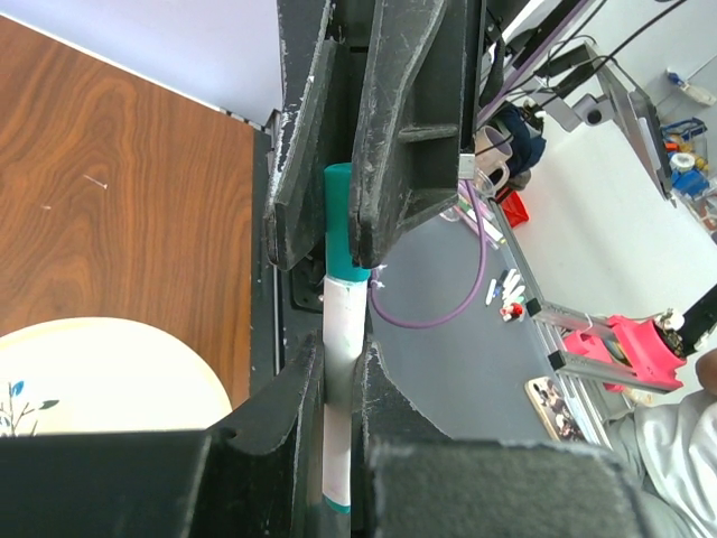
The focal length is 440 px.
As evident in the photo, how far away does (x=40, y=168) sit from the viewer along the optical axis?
1.417ft

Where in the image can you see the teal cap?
(342, 230)

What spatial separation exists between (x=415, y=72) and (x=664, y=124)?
9.930 feet

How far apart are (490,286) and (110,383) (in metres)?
0.634

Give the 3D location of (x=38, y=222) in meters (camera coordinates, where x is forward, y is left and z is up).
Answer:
(0.399, 0.303, 0.046)

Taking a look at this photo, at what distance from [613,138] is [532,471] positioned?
117.12 inches

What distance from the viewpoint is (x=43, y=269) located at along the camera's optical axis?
0.377 meters

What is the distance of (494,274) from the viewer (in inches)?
33.08

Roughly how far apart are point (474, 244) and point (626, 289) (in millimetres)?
1787

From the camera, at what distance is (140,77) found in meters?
0.603

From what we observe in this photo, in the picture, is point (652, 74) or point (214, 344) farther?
point (652, 74)

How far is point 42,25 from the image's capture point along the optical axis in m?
0.594

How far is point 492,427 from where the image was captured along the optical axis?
0.586 m

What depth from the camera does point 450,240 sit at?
829 millimetres

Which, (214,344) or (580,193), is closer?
(214,344)

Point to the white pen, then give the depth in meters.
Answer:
[342,336], 0.126 meters

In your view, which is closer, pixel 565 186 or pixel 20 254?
pixel 20 254

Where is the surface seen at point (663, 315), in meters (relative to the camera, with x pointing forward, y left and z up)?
(0.907, -0.626, -0.090)

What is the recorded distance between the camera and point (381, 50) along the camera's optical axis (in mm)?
108
